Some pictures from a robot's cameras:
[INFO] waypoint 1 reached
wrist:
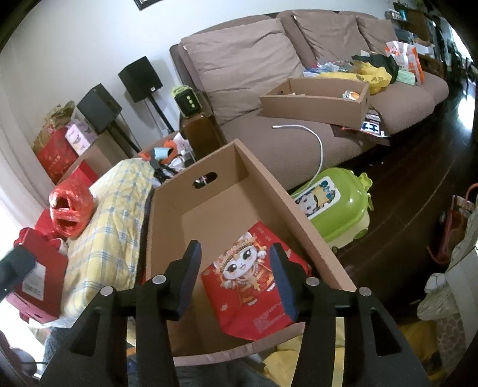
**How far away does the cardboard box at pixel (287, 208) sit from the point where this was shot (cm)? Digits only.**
24.7

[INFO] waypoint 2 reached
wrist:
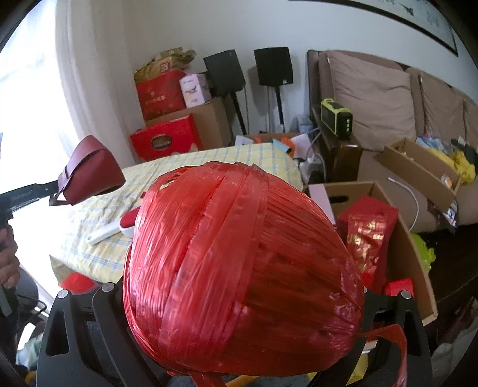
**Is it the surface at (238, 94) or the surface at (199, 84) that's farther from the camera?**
surface at (238, 94)

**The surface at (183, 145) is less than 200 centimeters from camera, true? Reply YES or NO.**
YES.

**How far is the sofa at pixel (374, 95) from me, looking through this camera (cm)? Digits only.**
58.3

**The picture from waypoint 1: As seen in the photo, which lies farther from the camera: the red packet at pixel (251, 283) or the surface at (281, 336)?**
red packet at pixel (251, 283)

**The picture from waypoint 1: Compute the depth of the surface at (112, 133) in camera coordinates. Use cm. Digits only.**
88.2

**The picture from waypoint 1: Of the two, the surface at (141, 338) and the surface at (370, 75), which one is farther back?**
surface at (370, 75)

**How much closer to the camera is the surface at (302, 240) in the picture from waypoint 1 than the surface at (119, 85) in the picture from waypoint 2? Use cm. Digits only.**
36.7

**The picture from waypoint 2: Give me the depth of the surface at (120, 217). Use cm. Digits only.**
33.2

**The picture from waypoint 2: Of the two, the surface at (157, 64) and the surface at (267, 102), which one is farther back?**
surface at (267, 102)

